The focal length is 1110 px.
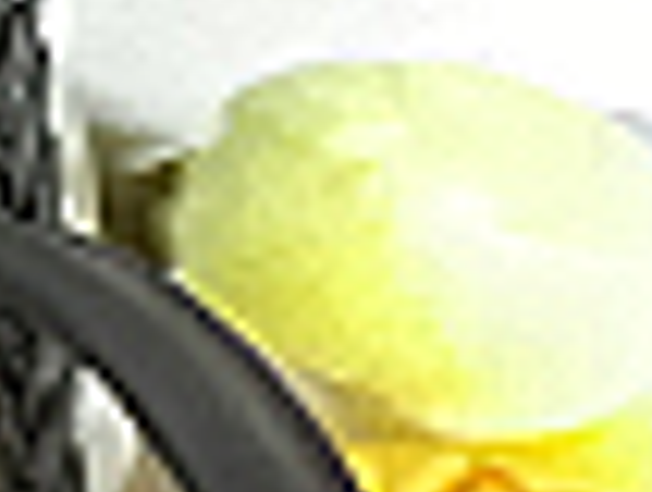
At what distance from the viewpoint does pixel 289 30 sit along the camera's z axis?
0.275 m

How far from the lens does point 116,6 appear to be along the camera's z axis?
24.1 cm

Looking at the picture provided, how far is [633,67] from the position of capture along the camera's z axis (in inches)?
14.18

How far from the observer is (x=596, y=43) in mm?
343

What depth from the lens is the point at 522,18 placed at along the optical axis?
12.55 inches

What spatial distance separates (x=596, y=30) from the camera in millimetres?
339
